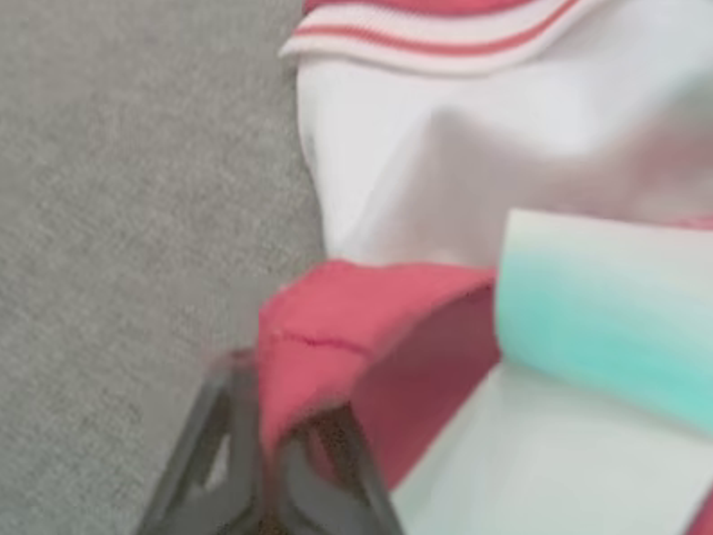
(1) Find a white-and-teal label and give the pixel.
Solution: (618, 376)
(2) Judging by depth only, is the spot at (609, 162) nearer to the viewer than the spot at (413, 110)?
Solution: Yes.
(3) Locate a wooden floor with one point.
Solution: I can't tell, because I don't see any wooden floor.
